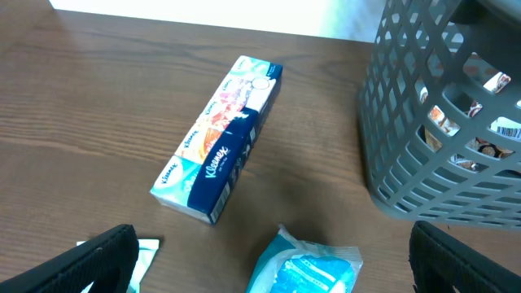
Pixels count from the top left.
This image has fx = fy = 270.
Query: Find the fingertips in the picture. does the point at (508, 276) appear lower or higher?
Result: In the picture, the point at (508, 276) appears lower than the fingertips.
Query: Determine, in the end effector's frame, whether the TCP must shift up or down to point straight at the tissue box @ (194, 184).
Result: The gripper should go down.
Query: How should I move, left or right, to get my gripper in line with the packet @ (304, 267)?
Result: Right.
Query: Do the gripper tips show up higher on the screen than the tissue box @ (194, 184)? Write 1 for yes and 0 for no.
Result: 0.
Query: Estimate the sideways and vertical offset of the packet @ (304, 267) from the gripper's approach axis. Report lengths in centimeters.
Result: Go 4.0 cm to the right and 13.4 cm down.
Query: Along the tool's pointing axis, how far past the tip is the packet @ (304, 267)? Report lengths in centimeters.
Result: About 9.8 cm, forward only.
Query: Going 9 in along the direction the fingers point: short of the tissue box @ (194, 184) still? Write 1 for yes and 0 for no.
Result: 0
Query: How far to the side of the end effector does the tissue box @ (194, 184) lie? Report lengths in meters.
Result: It comes to 0.077 m to the left.
